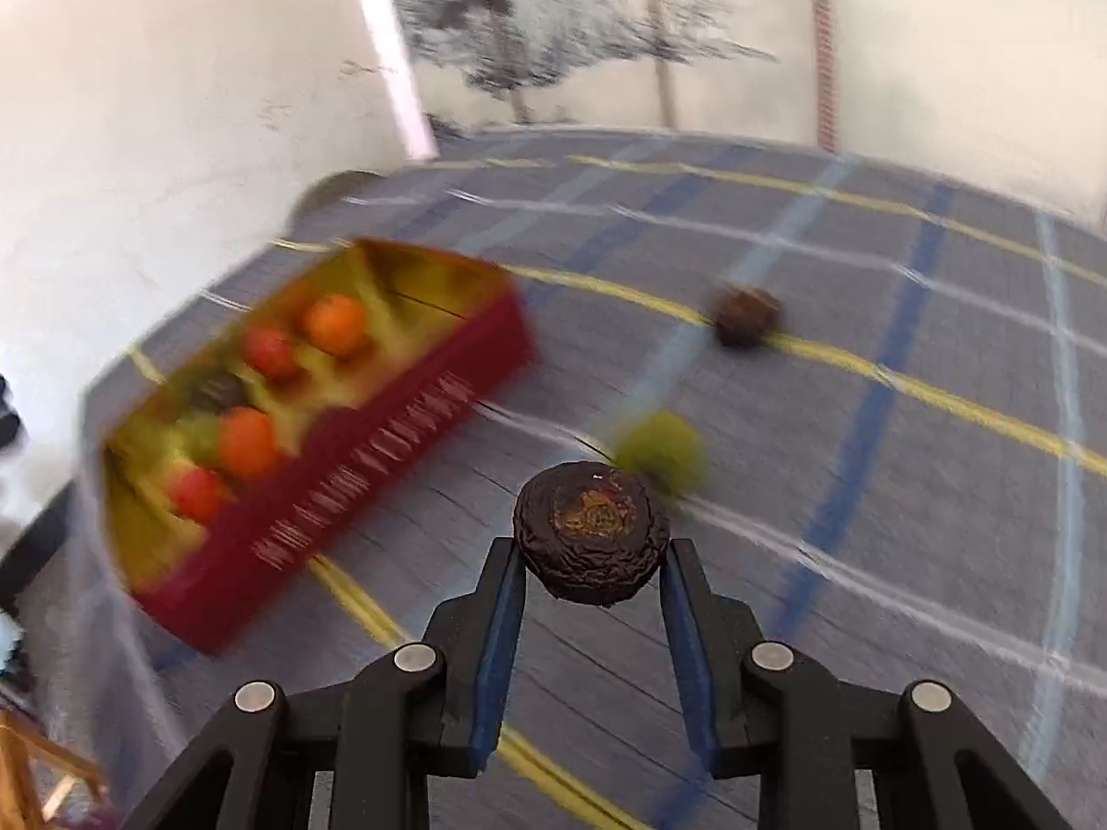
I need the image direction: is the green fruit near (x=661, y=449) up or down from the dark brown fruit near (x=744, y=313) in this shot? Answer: Down
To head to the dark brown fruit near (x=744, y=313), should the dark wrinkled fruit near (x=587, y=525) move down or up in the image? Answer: Up
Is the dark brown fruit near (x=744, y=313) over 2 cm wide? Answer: Yes
